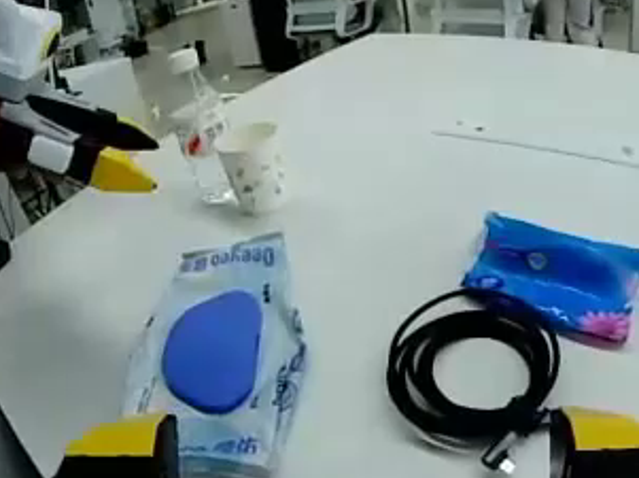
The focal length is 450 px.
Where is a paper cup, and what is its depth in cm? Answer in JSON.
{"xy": [249, 149], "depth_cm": 40.8}
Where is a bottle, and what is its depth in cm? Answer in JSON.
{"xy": [200, 120], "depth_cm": 43.4}
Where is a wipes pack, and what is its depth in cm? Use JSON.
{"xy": [219, 353], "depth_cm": 29.2}
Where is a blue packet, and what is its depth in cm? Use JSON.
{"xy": [589, 283], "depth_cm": 28.5}
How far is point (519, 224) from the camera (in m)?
0.311
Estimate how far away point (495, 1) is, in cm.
218.9
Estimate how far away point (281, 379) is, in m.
0.273
